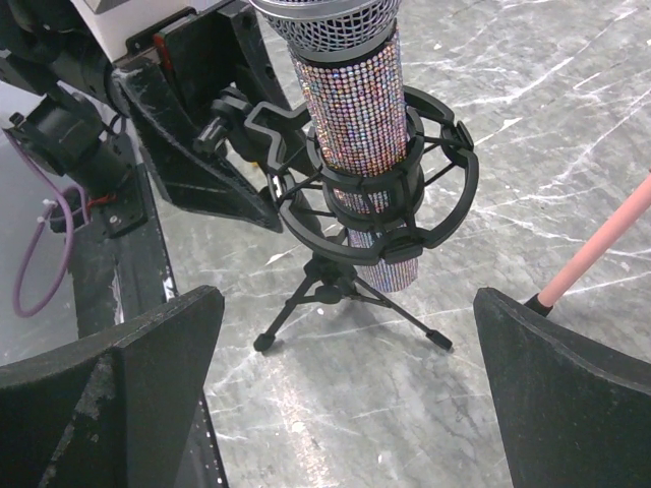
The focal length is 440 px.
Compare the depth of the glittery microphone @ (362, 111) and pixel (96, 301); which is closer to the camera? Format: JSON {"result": "glittery microphone @ (362, 111)"}
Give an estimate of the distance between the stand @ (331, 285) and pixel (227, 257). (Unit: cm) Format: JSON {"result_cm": 18.1}
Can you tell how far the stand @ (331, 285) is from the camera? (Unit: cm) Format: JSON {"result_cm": 37.1}
